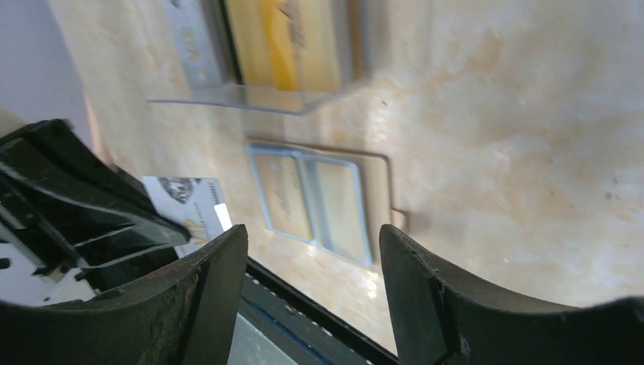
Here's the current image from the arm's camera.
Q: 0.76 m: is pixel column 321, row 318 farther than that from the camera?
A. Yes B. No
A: B.
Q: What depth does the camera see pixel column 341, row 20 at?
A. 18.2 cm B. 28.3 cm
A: A.
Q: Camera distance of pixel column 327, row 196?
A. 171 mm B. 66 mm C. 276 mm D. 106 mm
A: C.
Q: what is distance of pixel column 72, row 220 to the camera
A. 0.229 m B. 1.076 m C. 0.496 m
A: A.
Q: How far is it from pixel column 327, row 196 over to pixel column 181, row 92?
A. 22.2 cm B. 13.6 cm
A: A.
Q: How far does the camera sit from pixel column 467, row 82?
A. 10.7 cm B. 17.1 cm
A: B.
